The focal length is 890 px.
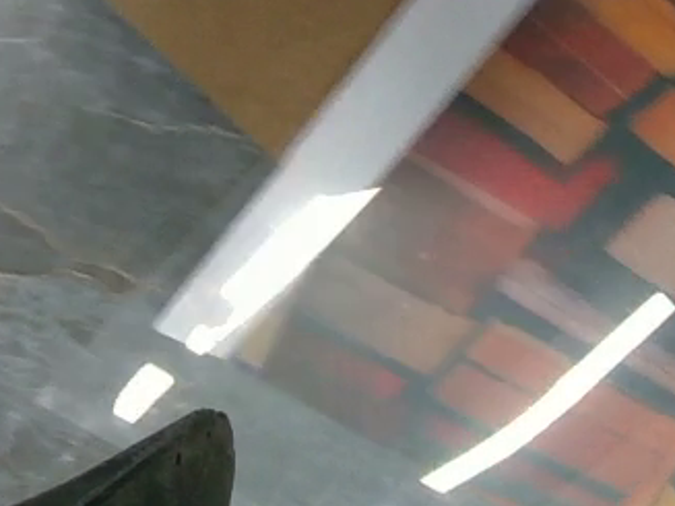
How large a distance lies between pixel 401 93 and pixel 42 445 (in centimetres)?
10.5

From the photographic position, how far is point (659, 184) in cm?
18.2

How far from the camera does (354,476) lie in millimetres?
210

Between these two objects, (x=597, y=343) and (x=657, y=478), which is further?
(x=657, y=478)

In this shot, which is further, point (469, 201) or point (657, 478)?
point (657, 478)

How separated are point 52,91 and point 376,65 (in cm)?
5.5

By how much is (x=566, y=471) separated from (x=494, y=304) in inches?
2.17

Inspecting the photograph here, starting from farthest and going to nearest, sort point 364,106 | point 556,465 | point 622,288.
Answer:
point 556,465, point 622,288, point 364,106

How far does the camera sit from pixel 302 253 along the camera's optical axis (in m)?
0.182

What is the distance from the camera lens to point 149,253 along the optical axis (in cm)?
18.0

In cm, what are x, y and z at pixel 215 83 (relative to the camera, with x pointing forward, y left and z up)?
(16.6, 2.0, 3.0)

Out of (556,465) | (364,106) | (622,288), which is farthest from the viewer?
(556,465)

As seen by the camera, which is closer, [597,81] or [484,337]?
[597,81]

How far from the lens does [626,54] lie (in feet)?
0.555

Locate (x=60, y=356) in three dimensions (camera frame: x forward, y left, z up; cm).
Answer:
(18.8, 5.3, -2.1)

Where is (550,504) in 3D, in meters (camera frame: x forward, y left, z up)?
(0.221, -0.055, -0.065)

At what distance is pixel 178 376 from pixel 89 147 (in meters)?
0.051

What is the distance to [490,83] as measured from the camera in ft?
0.556

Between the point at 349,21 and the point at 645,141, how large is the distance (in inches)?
2.54

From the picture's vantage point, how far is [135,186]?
173 millimetres

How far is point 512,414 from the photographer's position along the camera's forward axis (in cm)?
20.5

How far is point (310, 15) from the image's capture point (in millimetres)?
162
